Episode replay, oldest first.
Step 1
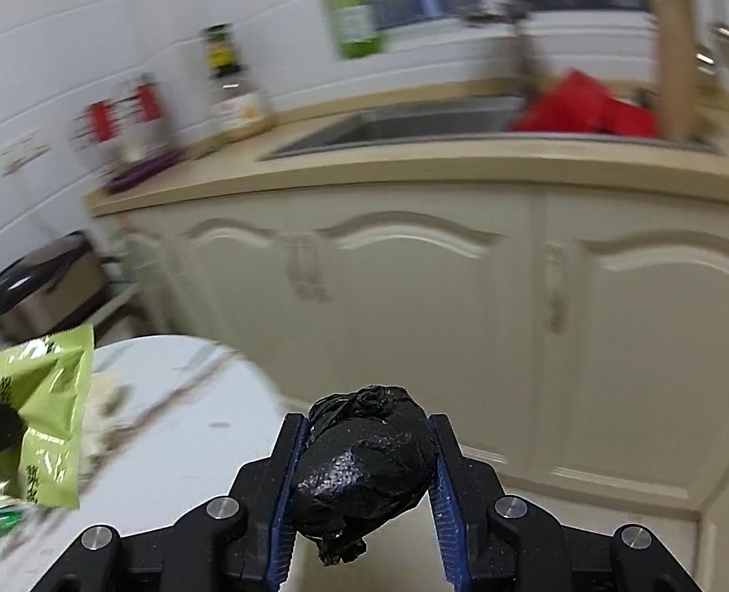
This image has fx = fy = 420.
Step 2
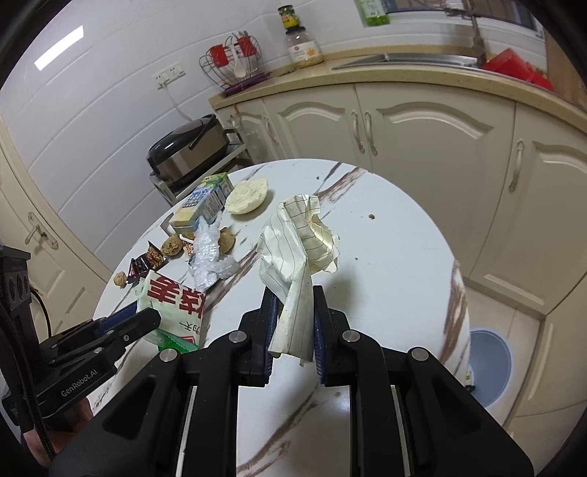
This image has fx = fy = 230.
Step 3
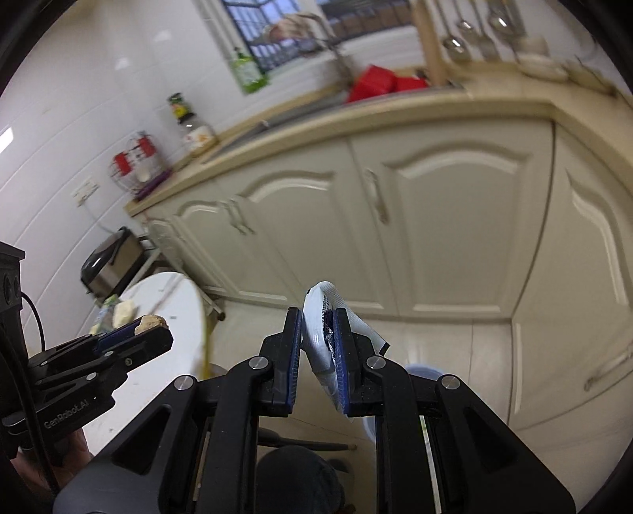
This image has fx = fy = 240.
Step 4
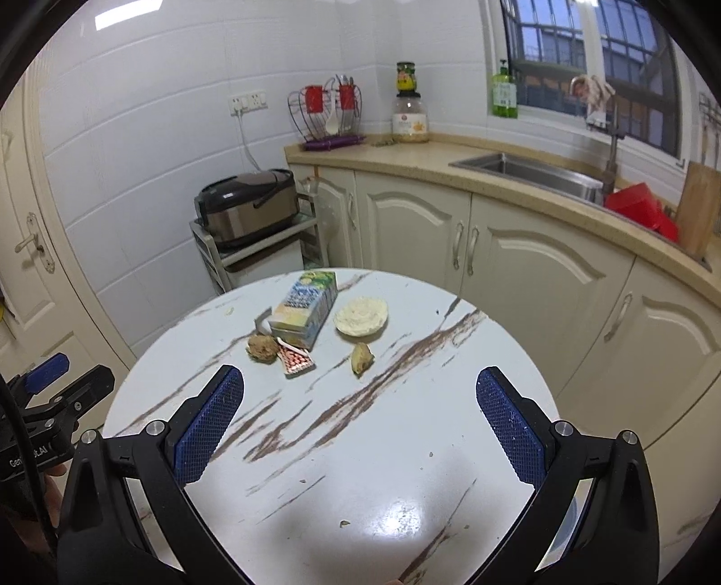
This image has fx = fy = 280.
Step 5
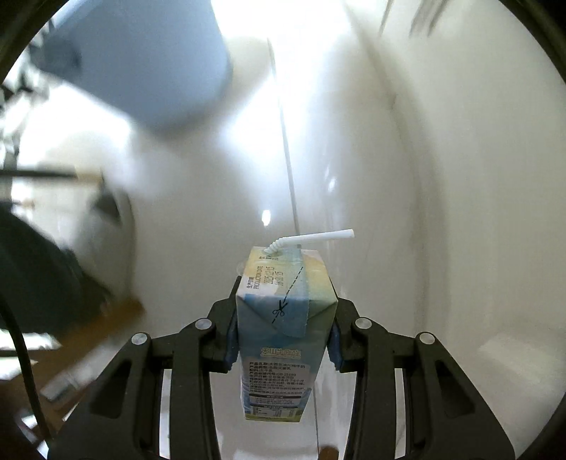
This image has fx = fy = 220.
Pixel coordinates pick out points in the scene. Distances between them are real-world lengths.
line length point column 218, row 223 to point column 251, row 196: 4.7cm.
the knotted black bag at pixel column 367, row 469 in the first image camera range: 8.8cm.
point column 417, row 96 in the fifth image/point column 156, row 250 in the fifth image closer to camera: Point column 417, row 96 in the fifth image.
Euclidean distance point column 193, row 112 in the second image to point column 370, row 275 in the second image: 120.1cm.
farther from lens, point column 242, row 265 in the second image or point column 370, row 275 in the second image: Point column 242, row 265 in the second image.
